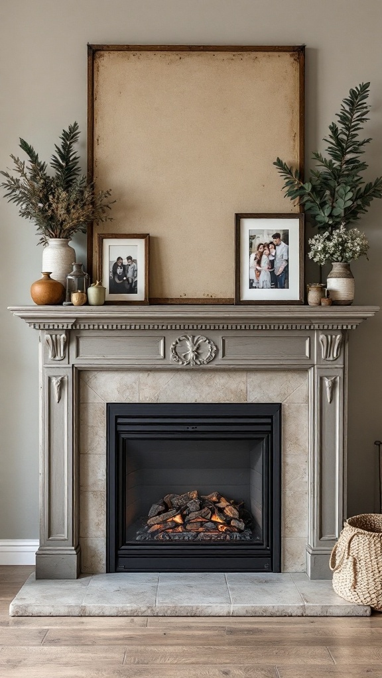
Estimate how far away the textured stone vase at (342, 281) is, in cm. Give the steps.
Opposite edges: (340, 262), (340, 305)
Real size ≈ 21.2 cm
Size in pixels = 305 − 262 = 43 px
Focal length ≈ 570 px
Distance from the camera = focal length × real size / size in pixels = 570 × 21.2 / 43 = 281.0 cm
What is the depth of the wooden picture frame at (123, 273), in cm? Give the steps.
Opposite edges: (123, 234), (123, 303)
Real size ≈ 35.5 cm
Size in pixels = 303 − 234 = 69 px
Distance from the camera = focal length × real size / size in pixels = 570 × 35.5 / 69 = 293.3 cm
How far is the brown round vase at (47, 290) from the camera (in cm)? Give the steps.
Opposite edges: (30, 289), (65, 289)
Real size ≈ 16.7 cm
Size in pixels = 65 − 30 = 35 px
Distance from the camera = focal length × real size / size in pixels = 570 × 16.7 / 35 = 272.0 cm
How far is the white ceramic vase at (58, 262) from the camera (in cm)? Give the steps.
Opposite edges: (64, 239), (64, 287)
Real size ≈ 23.8 cm
Size in pixels = 287 − 239 = 48 px
Distance from the camera = focal length × real size / size in pixels = 570 × 23.8 / 48 = 282.6 cm
